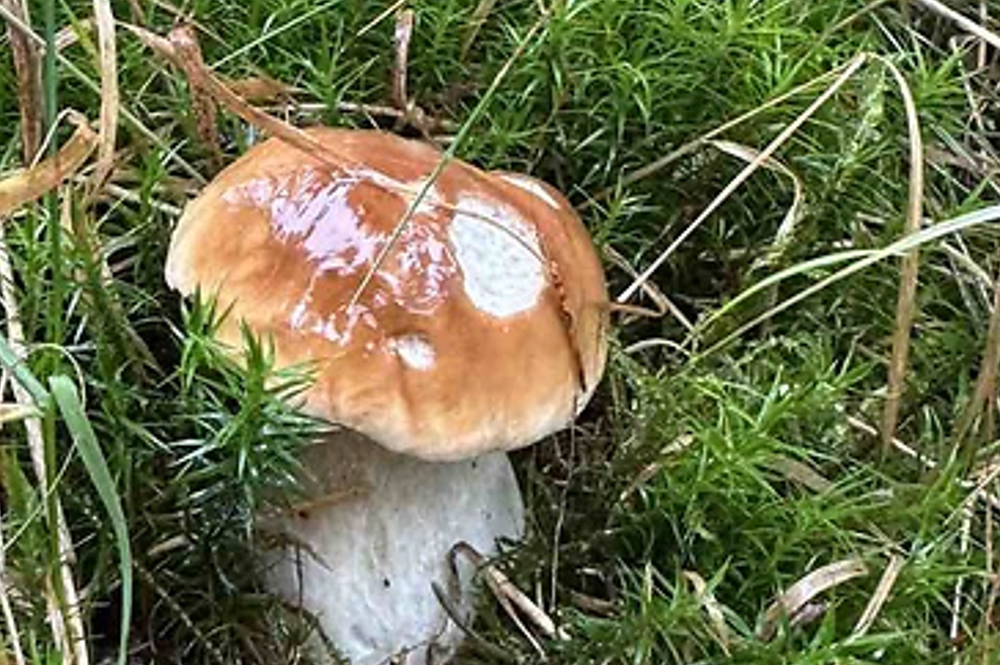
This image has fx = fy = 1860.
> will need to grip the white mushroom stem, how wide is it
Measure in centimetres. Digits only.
4.5
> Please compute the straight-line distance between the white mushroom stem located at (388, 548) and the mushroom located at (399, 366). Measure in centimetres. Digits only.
4.9
